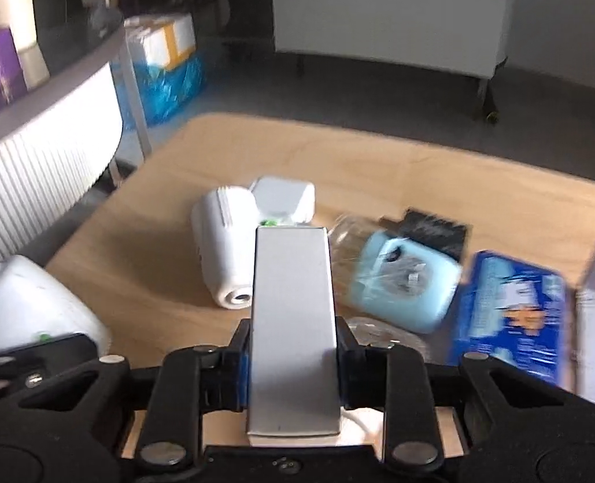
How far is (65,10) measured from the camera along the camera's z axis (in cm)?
55.7

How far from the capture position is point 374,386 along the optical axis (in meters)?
0.098

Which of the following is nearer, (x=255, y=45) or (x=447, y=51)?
(x=447, y=51)

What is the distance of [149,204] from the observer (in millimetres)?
316

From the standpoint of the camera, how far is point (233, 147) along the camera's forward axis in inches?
14.59

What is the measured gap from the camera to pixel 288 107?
1.210 meters

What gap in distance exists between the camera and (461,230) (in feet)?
0.844

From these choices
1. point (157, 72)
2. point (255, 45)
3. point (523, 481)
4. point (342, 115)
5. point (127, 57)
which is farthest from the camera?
point (255, 45)

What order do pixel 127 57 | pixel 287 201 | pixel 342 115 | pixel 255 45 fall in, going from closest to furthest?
pixel 287 201, pixel 127 57, pixel 342 115, pixel 255 45

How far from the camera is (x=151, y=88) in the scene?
1076 millimetres

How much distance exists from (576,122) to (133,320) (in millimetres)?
1423

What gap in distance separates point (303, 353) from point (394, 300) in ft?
0.362

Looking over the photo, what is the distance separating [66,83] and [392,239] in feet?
1.343

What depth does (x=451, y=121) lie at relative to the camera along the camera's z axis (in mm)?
1142

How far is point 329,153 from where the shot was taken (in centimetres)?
36.0

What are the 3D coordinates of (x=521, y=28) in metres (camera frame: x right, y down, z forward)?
(0.762, -0.712, 1.192)

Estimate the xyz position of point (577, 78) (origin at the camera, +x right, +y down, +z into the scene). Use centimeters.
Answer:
(99.4, -56.6, 121.5)

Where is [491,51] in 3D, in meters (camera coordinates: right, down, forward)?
(0.483, -0.464, 0.917)

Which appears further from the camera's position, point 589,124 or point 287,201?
point 589,124

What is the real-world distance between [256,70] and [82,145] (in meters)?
0.985

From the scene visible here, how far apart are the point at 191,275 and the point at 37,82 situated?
0.320 meters

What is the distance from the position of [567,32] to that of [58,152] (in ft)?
4.922

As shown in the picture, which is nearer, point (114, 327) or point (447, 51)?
point (114, 327)
